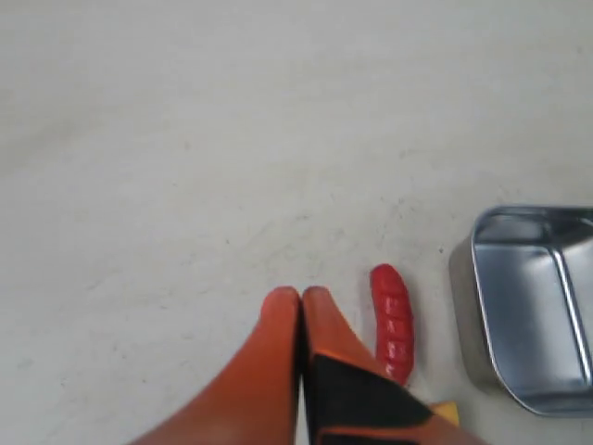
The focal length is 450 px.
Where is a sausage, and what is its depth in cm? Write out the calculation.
Pixel: (394, 352)
Edge pixels: (377, 325), (412, 323)
Span in the image = √((412 − 377)² + (325 − 323)²) = 35 px
Real span ≈ 2.5 cm
Depth = focal length × real span / span in the image = 450 × 2.5 / 35 = 32.1 cm
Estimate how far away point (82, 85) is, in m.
0.40
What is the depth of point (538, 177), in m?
0.44
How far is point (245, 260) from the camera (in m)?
0.36
